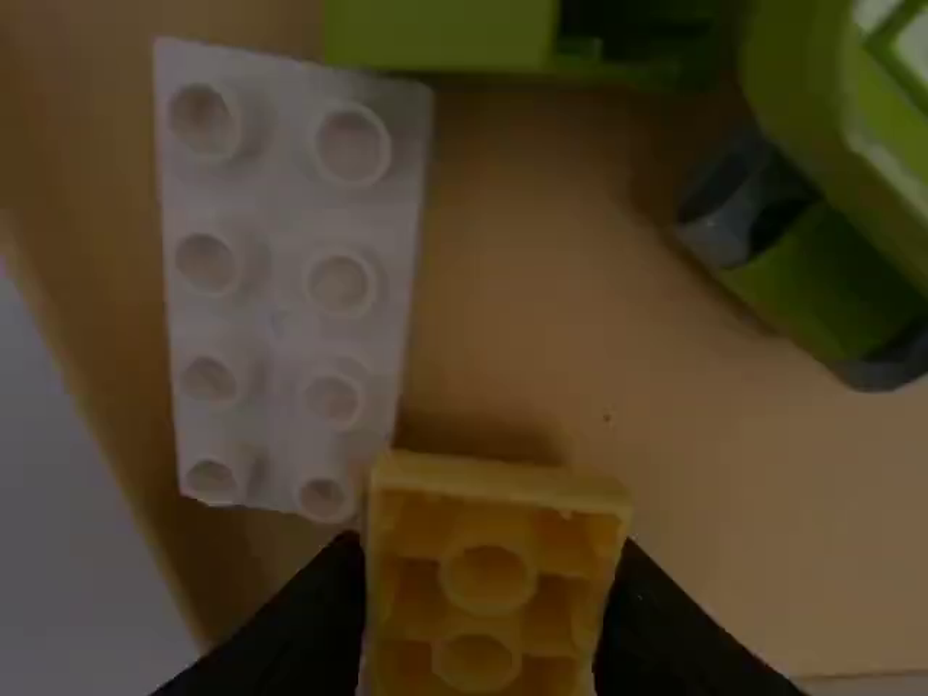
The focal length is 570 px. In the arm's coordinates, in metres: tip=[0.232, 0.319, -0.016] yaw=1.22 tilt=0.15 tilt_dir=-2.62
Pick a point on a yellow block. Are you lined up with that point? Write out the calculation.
Yellow block: pixel (492, 576)
Where the gripper would land: (479, 558)
Offset right in the image ≈ 0.004 m
Offset up in the image ≈ 0.015 m (as if seen from straight overhead; perspective puts the point's pixel below the landing spot)
Image right, in the arm's axes = (cos(yaw), sin(yaw)) = (cos(1.22), sin(1.22)) = (0.344, 0.939)
Image up, in the arm's axes = (-sin(yaw), cos(yaw)) = (-0.939, 0.344)
Move = offset right × image right + offset up × image up = 0.004 × (0.344, 0.939) + 0.015 × (-0.939, 0.344) = (-0.013, 0.009) m
New position = tip + move = (0.232, 0.319) + (-0.013, 0.009) = (0.219, 0.328) m
Distance to move = √((-0.013)² + 0.009²) = 0.016 m
Lined up (within 0.02 m)? 0.016 < 0.02, so yes
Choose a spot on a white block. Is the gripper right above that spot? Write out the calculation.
White block: pixel (284, 283)
Where the gripper would land: (479, 558)
Offset right in the image ≈ -0.025 m
Offset up in the image ≈ 0.047 m
Image right, in the arm's axes = (cos(yaw), sin(yaw)) = (cos(1.22), sin(1.22)) = (0.344, 0.939)
Image up, in the arm's axes = (-sin(yaw), cos(yaw)) = (-0.939, 0.344)
Move = offset right × image right + offset up × image up = -0.025 × (0.344, 0.939) + 0.047 × (-0.939, 0.344) = (-0.053, -0.007) m
New position = tip + move = (0.232, 0.319) + (-0.053, -0.007) = (0.179, 0.312) m
Distance to move = √((-0.053)² + (-0.007)²) = 0.053 m
Lined up (within 0.02 m)? 0.053 ≥ 0.02, so no
